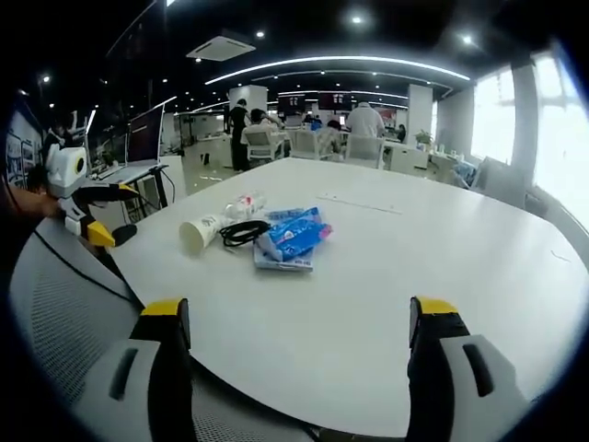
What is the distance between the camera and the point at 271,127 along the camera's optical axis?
2712 mm

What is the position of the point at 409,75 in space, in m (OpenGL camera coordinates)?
(2.903, 3.694, -3.434)

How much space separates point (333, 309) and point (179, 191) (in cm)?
221.4

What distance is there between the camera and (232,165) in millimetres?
4026

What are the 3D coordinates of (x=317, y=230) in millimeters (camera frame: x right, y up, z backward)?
(40, -27, -385)

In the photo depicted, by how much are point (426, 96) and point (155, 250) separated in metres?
6.448

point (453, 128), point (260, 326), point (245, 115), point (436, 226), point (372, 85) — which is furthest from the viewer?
point (372, 85)

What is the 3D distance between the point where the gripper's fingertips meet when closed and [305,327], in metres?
0.140

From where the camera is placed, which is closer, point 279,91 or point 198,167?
point 198,167

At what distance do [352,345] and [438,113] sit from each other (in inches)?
272.23

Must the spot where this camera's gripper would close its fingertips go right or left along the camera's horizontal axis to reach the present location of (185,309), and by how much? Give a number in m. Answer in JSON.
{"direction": "left", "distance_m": 0.072}

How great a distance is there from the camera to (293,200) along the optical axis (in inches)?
24.66

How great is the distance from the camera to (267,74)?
186.07 inches

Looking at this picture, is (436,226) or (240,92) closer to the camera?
(436,226)

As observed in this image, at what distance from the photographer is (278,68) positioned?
4.412m

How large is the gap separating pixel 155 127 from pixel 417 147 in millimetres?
3598

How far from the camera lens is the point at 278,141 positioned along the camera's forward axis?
2954mm

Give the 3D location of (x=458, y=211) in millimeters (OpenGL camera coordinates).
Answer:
(624, 23, -563)

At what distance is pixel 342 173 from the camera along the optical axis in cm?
94.5

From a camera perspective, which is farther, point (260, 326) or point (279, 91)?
point (279, 91)

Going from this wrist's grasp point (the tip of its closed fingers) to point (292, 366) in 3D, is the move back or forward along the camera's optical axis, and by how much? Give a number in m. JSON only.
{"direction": "forward", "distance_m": 0.051}

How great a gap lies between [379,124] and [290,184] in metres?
2.287

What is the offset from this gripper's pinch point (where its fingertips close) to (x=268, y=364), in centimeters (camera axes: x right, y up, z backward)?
(-4.7, -12.0, -5.3)

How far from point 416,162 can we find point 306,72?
4094mm

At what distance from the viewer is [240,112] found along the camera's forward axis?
3362 mm

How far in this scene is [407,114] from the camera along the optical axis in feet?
14.614

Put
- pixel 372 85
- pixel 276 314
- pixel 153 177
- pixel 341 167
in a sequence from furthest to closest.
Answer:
1. pixel 372 85
2. pixel 153 177
3. pixel 341 167
4. pixel 276 314
